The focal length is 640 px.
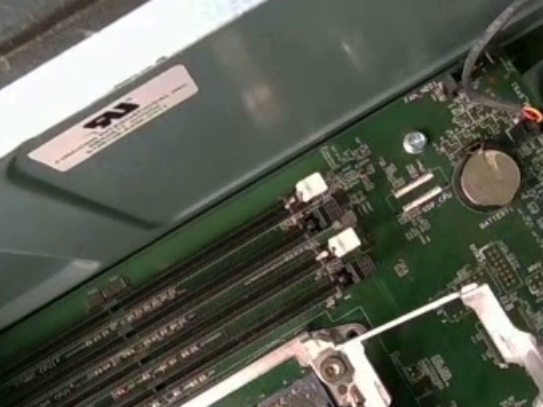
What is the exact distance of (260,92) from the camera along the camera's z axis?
143mm

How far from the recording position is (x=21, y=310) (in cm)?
21.5

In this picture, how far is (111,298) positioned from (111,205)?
2.70 inches

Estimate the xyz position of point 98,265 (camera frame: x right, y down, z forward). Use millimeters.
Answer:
(-59, 21, 215)

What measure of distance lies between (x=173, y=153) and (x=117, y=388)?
0.344 ft

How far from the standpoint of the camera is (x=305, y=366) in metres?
0.211

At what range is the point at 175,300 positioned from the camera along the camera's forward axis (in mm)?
217

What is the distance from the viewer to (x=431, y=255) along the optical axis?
0.215m

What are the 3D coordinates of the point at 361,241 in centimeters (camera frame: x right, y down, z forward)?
(2.9, 1.2, 20.4)

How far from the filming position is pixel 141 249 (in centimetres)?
22.3

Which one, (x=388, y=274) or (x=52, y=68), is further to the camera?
(x=388, y=274)

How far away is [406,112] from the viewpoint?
222 millimetres

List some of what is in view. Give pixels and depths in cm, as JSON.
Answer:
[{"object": "cpu cover", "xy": [540, 367], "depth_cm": 19.0}]

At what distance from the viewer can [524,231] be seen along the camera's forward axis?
214mm

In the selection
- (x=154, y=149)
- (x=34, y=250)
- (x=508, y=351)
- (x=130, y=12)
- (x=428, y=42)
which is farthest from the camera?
(x=508, y=351)

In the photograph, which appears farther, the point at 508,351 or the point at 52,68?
the point at 508,351

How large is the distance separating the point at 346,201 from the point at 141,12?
0.500 ft

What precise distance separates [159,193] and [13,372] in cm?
9.6
